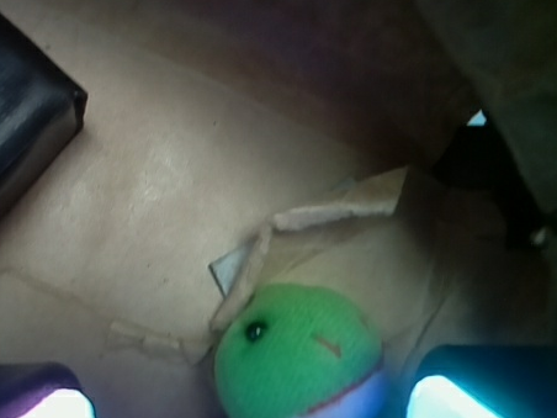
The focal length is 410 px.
Comparing how far the green animal seen at [306, 393] and the brown paper seen at [413, 245] are from the camera, the nearer is the green animal.
The spot at [259, 336] lies at roughly 7.1 cm from the camera.
The distance from the camera to the spot at [201, 158] is 10.2 cm.
The distance between the lens and the spot at [476, 326] is 10.3 cm.
The green animal seen at [306, 393] and the spot at [430, 306] are 5.5 cm apart.
The spot at [201, 158] and the brown paper seen at [413, 245] sit about 6.0 cm from each other.
The estimated depth of the spot at [382, 413] from the camera is 6.8 cm.
